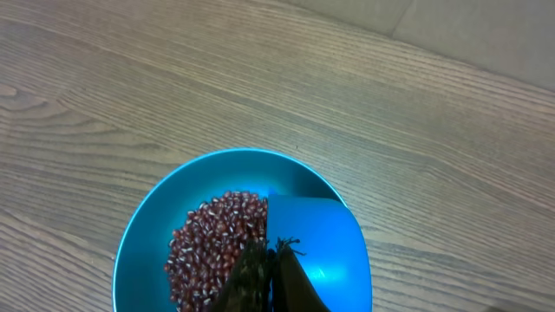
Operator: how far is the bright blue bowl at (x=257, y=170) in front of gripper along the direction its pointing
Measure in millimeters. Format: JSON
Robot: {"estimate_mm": 136}
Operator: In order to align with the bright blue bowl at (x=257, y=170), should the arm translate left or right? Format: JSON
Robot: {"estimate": "left"}
